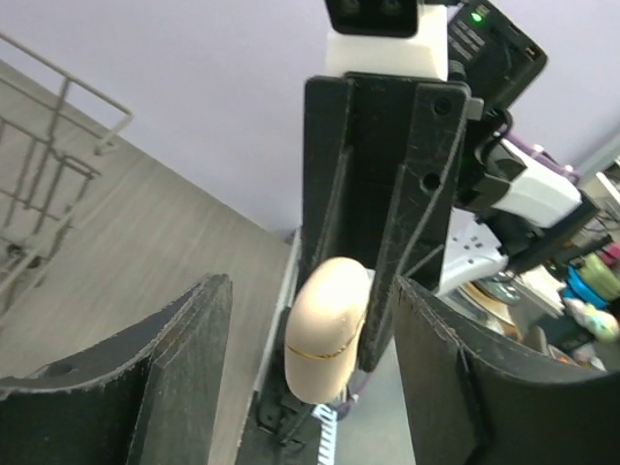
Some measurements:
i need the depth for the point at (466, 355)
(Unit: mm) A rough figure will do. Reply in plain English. Approximately 79 mm.
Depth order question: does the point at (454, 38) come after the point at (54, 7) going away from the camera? no
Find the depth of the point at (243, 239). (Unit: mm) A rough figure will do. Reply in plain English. About 754 mm.
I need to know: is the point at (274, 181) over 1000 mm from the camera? no
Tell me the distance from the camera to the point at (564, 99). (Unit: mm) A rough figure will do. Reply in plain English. 676 mm, roughly.
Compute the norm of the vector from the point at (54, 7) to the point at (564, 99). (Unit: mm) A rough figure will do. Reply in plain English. The distance is about 789 mm.
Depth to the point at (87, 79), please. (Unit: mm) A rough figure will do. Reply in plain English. About 732 mm from the camera.
